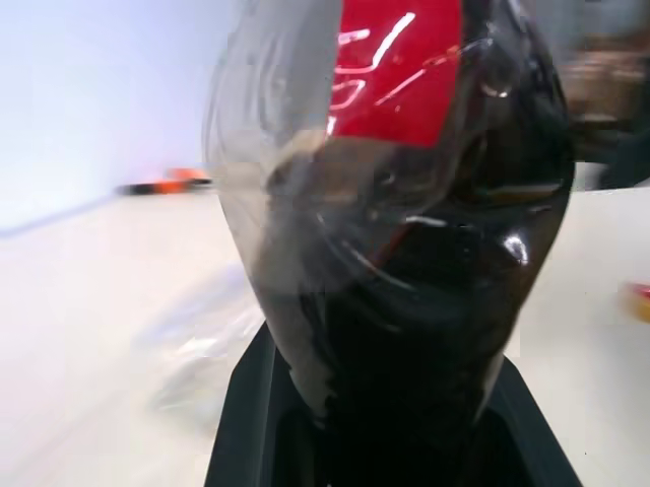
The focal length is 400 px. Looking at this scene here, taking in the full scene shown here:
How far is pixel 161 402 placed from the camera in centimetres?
24.0

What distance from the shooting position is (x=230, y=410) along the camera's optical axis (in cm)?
6.2

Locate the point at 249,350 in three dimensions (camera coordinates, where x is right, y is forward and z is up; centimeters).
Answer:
(-1.4, 7.4, -2.0)

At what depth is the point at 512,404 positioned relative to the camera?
0.214ft

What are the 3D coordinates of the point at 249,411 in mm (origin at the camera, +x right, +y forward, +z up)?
(-12, 60, -25)

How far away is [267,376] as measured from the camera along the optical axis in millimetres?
65

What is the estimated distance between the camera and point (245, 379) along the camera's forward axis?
66mm

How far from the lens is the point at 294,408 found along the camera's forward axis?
61 millimetres

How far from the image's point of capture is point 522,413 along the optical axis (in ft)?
0.214

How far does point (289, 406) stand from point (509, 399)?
36 mm

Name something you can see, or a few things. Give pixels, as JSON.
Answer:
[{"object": "bottle", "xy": [407, 255]}]

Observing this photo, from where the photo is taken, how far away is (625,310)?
275mm
